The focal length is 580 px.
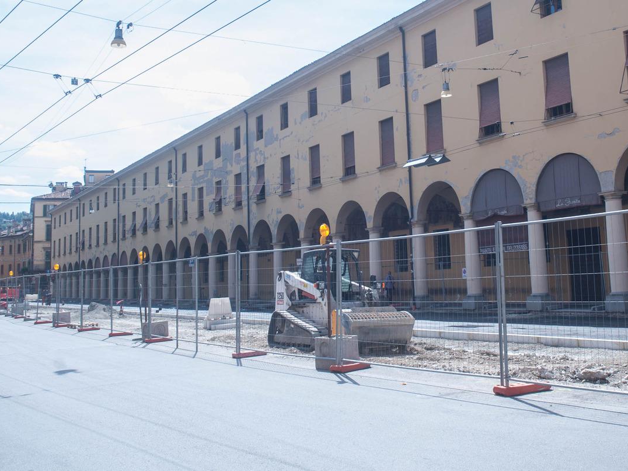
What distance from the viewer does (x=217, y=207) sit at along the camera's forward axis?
127 feet

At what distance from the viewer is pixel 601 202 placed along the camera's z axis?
63.2 feet

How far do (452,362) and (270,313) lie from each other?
4295 millimetres

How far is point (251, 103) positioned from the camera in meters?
34.7

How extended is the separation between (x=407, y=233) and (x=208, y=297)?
1314cm

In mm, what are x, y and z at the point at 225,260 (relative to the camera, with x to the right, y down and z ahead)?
(-2196, 622, 14356)

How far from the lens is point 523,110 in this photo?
21154mm

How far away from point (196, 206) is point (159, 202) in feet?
21.6

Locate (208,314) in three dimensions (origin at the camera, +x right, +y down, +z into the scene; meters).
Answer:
(-3.71, 2.77, 20.32)

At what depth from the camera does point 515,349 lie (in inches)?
433

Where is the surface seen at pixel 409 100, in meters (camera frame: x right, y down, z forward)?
(4.02, -5.71, 25.07)

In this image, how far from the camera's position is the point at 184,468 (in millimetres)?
4610

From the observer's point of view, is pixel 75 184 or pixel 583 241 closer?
pixel 583 241

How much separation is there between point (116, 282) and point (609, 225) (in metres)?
15.9

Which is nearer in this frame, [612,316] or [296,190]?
[612,316]

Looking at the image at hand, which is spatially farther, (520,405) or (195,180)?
(195,180)

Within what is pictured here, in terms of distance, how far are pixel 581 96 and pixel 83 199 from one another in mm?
55055

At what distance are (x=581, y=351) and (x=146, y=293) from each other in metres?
11.6

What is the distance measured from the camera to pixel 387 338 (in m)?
11.3

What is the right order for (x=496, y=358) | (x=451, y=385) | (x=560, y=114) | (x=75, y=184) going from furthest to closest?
(x=75, y=184) > (x=560, y=114) > (x=496, y=358) > (x=451, y=385)

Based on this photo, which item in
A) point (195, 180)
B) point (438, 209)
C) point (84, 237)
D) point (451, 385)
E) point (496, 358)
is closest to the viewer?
point (451, 385)

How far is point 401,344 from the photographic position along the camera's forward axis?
11.3 m

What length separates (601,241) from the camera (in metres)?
6.89
